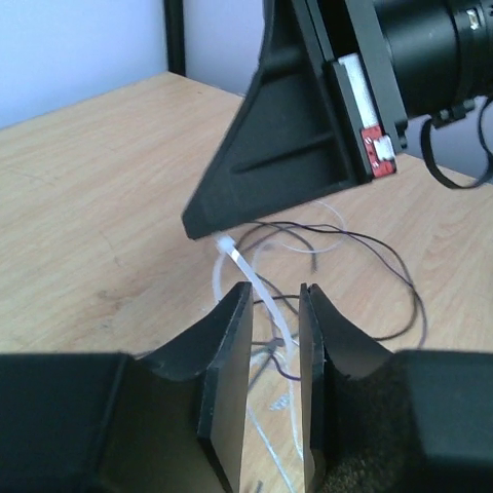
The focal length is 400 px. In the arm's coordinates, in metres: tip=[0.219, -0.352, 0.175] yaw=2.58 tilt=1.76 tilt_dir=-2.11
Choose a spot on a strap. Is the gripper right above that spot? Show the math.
Strap: pixel (427, 148)
Spot straight below the gripper: (242, 477)
Offset right in the image ≈ 0.082 m
Offset up in the image ≈ 0.084 m
Image right, in the arm's axes = (cos(yaw), sin(yaw)) = (cos(2.58), sin(2.58)) = (-0.846, 0.533)
Image up, in the arm's axes = (-sin(yaw), cos(yaw)) = (-0.533, -0.846)
Move = offset right · image right + offset up · image up = 0.082 · (-0.846, 0.533) + 0.084 · (-0.533, -0.846) = (-0.114, -0.027) m
Goal = tip + move = (0.219, -0.352) + (-0.114, -0.027) = (0.105, -0.379) m
Length of the move = √((-0.114)² + (-0.027)²) = 0.117 m
Lined up (within 0.02 m)? 0.117 ≥ 0.02, so no
